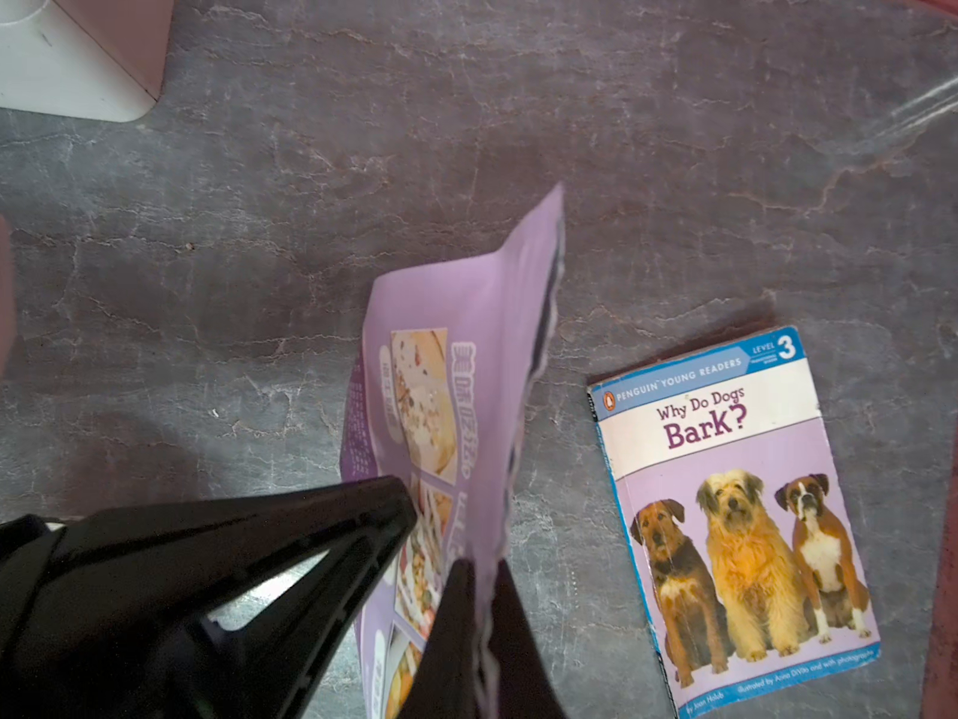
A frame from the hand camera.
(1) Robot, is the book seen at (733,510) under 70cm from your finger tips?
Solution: Yes
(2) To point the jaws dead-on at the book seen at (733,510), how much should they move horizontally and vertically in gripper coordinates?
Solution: Right: 18.2cm; down: 13.3cm
